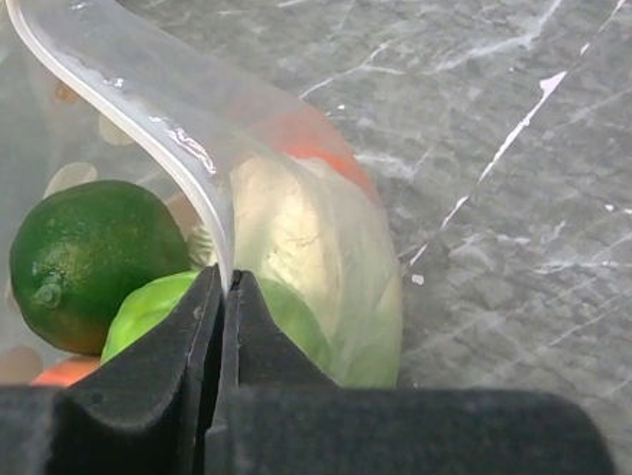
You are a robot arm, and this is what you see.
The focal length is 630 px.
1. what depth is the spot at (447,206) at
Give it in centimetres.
About 39.1 centimetres.
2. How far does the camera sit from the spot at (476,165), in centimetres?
About 40.1 centimetres.
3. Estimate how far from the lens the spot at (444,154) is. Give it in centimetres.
About 40.5 centimetres.
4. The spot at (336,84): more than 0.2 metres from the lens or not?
Yes.
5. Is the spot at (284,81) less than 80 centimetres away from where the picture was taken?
Yes.
